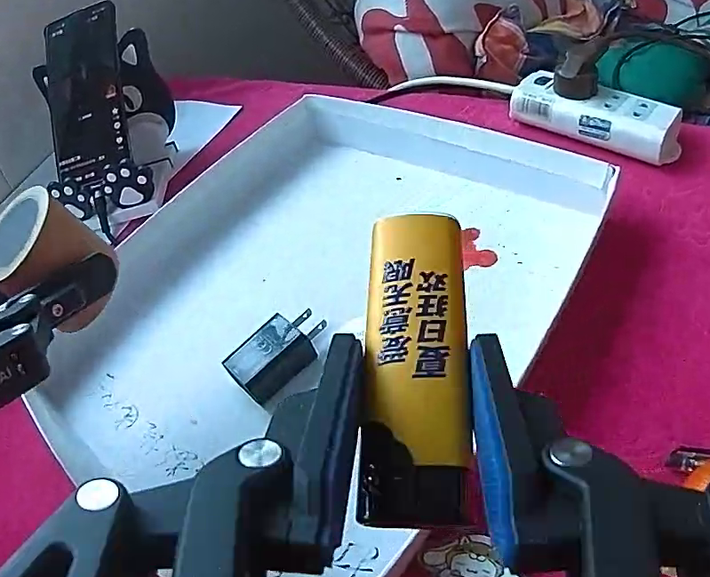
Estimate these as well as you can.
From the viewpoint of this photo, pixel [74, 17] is 388 mm away.
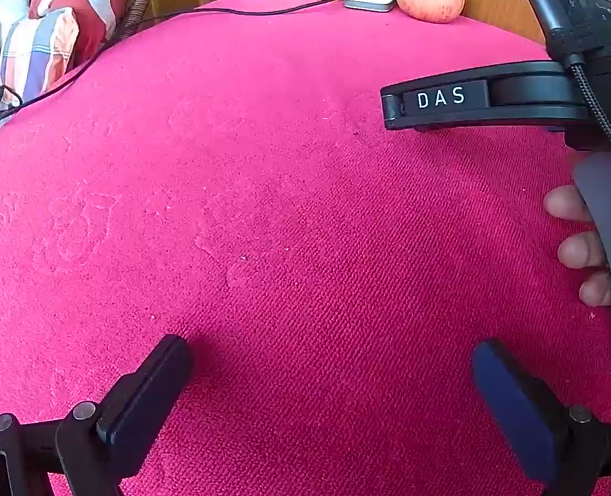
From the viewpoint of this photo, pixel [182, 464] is 91 mm away.
